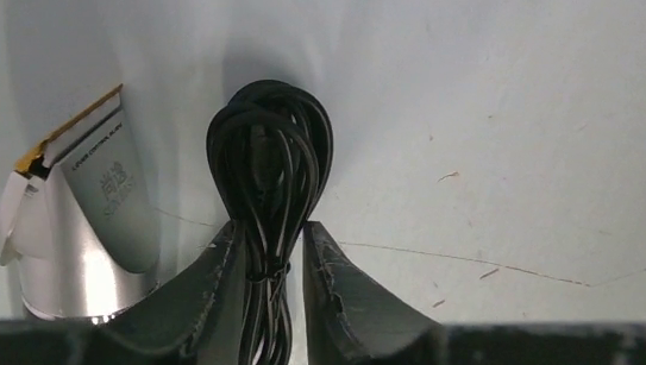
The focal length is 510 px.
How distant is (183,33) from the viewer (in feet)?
0.46

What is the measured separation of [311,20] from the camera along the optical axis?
138 millimetres

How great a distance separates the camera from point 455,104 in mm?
147

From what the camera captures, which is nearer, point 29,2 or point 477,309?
point 29,2

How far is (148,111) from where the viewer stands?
5.94 inches

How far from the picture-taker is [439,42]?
140mm

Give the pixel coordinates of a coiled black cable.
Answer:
[269, 138]

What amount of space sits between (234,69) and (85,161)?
0.05 metres

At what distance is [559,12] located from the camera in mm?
136

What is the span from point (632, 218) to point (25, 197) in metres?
0.17

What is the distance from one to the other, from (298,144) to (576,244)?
0.09m

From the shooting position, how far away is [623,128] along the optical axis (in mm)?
149

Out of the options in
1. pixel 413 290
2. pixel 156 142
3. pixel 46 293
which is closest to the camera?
pixel 46 293

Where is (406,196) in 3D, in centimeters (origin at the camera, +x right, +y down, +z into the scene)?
(2.5, 0.4, 16.0)

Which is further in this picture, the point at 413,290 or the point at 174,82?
the point at 413,290

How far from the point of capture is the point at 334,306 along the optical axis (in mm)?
85

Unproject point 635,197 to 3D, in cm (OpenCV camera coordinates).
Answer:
(9.2, 0.4, 15.8)

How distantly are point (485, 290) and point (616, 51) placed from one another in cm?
8.2
